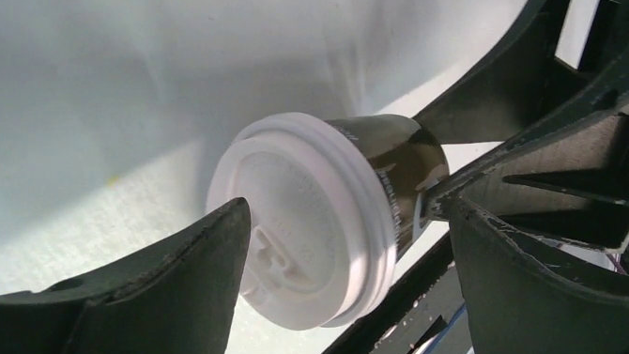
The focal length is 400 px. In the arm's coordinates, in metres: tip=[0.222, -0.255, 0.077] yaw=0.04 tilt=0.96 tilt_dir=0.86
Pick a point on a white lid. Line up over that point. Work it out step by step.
White lid: pixel (319, 270)
Going straight down, the gripper lands at: (348, 205)
Offset right in the picture ~ -0.015 m
Offset up in the picture ~ -0.020 m
Picture right, in the arm's axes = (cos(yaw), sin(yaw)) = (cos(0.04), sin(0.04)) = (0.999, 0.040)
Picture up, in the arm's axes = (-sin(yaw), cos(yaw)) = (-0.040, 0.999)
Move = offset right * picture right + offset up * picture up = -0.015 * (0.999, 0.040) + (-0.020) * (-0.040, 0.999) = (-0.014, -0.021) m
New position = tip + move = (0.222, -0.255) + (-0.014, -0.021) = (0.208, -0.276) m
Distance to move = sqrt((-0.014)**2 + (-0.021)**2) = 0.025 m
Lined up to begin with (within 0.02 m)? 0.025 >= 0.02, so no
